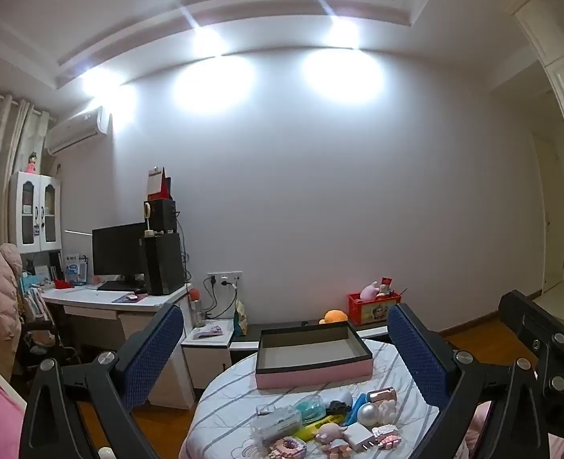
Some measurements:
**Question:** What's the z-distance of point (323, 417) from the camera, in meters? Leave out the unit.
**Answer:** 0.354

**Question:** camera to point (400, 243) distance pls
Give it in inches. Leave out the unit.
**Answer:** 65.5

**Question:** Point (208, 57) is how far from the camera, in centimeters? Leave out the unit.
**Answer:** 166.8

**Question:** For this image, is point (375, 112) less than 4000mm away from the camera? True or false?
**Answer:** true

